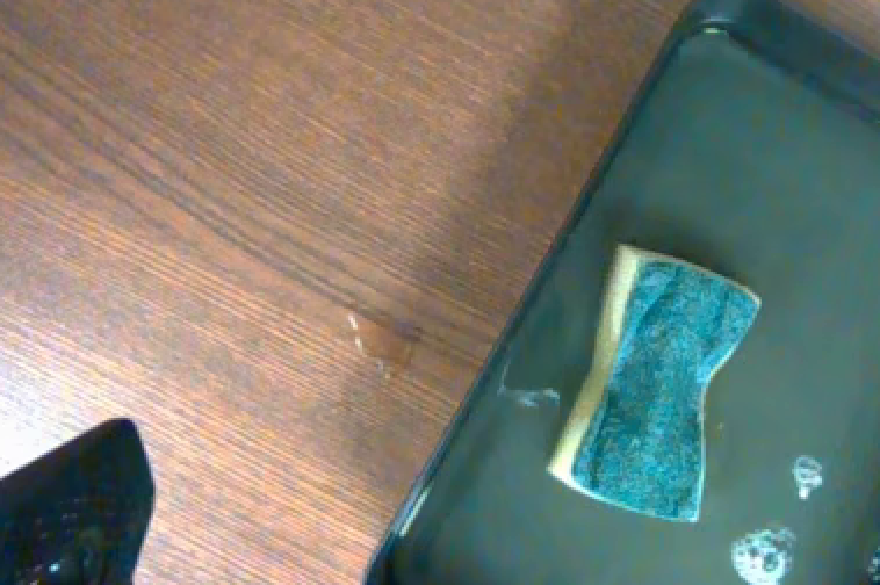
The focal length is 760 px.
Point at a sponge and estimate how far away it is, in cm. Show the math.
Pixel: (676, 312)
Opposite edges: (619, 504), (694, 267)
Size in the image = √((694 - 619)² + (504 - 267)²) = 249 px
Real size ≈ 8.9 cm
Distance = focal length × real size / size in the image = 760 × 8.9 / 249 = 27.2 cm
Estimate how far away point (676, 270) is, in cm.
28.0
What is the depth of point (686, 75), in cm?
31.3
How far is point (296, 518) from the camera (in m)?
0.290
